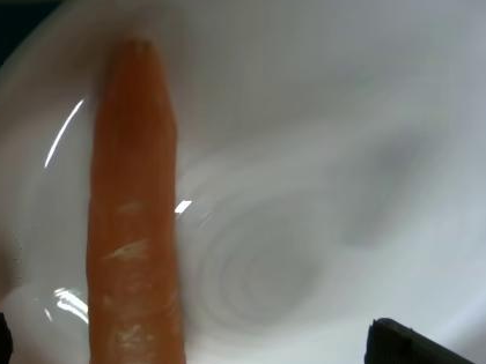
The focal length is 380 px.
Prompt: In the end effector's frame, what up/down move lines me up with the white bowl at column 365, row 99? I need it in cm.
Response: 5.5 centimetres up

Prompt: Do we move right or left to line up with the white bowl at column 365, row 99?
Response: right

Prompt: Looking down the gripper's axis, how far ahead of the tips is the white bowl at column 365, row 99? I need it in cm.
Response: 1.8 centimetres

